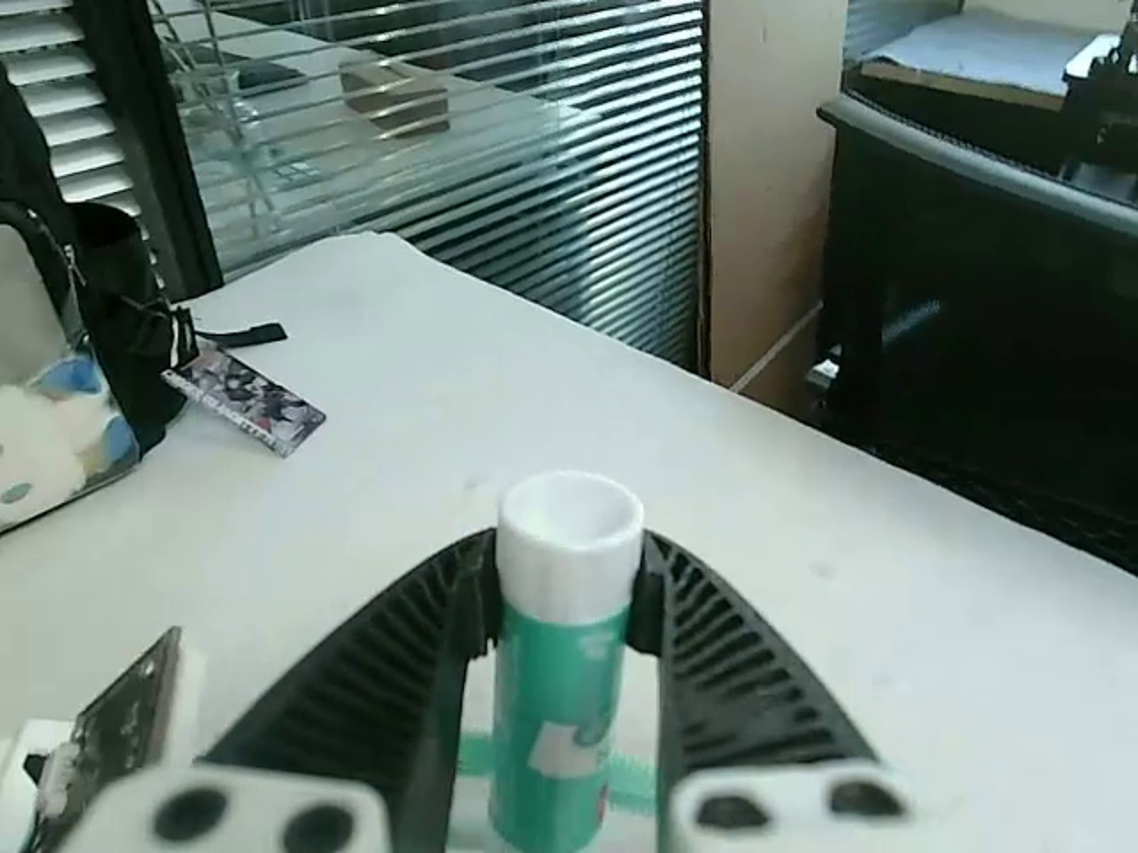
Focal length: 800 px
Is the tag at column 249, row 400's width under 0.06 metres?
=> yep
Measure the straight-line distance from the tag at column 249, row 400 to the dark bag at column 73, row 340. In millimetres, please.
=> 116
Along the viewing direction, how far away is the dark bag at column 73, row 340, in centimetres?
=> 46.5
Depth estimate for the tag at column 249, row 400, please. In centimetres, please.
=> 55.6
